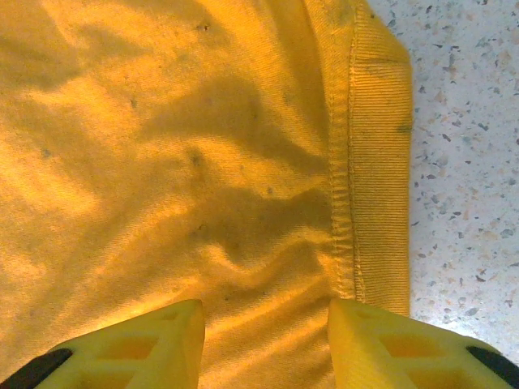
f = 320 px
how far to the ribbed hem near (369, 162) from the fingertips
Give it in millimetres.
Approximately 64 mm.

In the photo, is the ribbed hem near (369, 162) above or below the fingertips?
Above.

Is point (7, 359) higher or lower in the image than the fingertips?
Lower.

